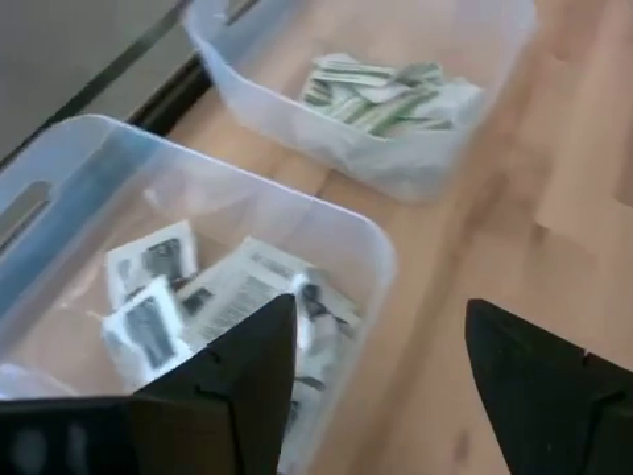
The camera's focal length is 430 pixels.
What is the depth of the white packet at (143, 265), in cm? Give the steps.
Physical span ≈ 5.7 cm
Opposite edges: (107, 281), (196, 244)
Span in the image = √((196 - 107)² + (281 - 244)²) = 96 px
Distance = focal length · physical span / span in the image = 430 · 5.7 / 96 = 25.5 cm
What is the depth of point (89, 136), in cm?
23.1
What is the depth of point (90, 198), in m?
0.267
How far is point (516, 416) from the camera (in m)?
0.081
